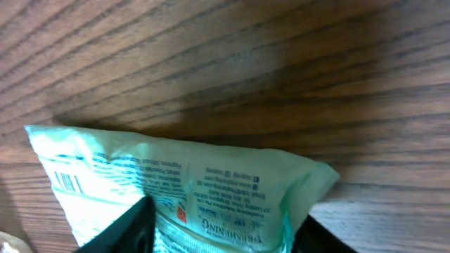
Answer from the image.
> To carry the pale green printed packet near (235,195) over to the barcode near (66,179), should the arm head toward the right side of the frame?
no
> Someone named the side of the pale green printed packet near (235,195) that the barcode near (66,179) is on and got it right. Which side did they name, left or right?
left
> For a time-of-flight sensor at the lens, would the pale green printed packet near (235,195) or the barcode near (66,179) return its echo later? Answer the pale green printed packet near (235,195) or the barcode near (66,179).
the barcode
